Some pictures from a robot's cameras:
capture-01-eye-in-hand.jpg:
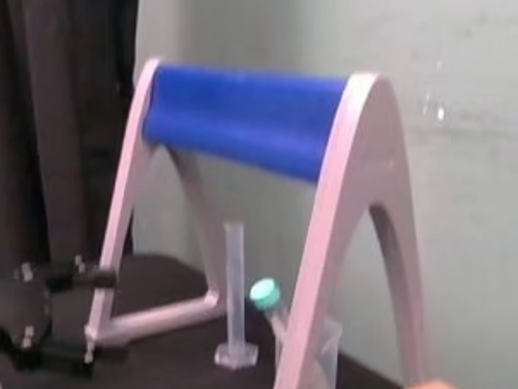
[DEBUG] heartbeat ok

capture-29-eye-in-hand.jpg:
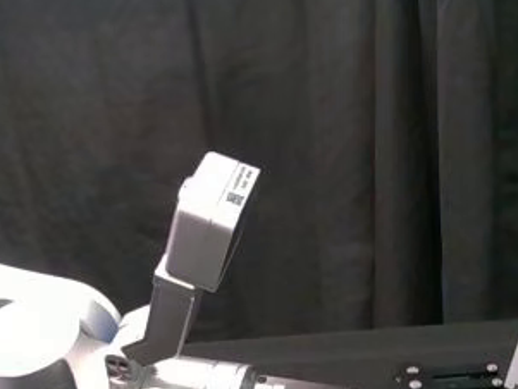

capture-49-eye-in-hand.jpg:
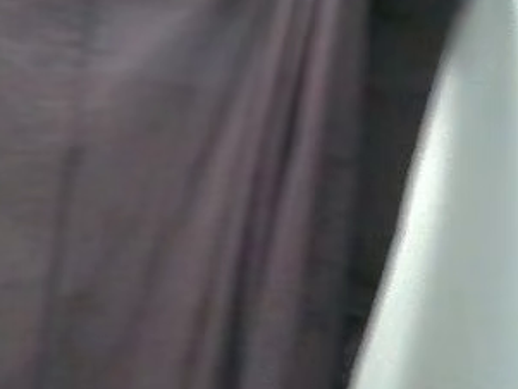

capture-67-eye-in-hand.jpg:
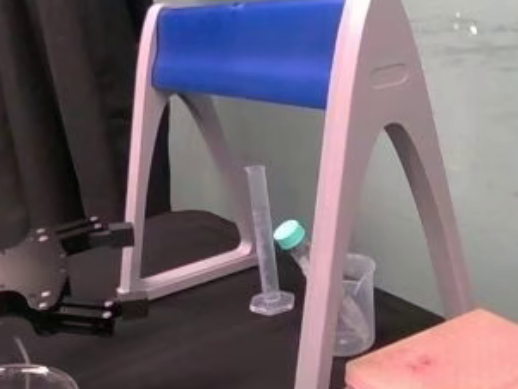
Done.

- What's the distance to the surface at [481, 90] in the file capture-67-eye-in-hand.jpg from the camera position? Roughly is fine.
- 824 mm
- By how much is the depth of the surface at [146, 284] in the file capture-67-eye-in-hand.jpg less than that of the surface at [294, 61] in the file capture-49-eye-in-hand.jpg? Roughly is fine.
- 484 mm
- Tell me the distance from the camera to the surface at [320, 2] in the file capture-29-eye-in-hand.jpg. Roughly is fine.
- 1095 mm
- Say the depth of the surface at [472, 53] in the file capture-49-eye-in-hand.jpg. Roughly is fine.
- 1345 mm
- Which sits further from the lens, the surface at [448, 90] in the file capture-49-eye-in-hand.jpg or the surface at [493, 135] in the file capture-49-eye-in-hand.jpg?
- The surface at [448, 90] in the file capture-49-eye-in-hand.jpg
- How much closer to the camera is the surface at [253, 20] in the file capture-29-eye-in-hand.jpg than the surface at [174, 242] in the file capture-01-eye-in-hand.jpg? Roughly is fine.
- 385 mm
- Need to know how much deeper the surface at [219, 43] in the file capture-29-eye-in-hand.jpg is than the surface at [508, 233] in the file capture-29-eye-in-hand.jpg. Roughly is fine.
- 317 mm
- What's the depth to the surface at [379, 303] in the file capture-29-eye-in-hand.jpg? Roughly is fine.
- 1060 mm
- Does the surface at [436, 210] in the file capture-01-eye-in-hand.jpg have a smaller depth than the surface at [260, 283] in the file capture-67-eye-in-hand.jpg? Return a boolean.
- False
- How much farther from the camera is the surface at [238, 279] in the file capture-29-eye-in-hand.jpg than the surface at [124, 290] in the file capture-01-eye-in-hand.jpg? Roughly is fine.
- 439 mm
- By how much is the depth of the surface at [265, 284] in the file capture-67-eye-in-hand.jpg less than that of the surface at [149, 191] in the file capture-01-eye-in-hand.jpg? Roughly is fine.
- 895 mm
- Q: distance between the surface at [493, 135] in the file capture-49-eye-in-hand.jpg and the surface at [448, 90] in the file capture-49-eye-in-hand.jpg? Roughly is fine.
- 214 mm
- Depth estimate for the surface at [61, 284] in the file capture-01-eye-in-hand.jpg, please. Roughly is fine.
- 504 mm
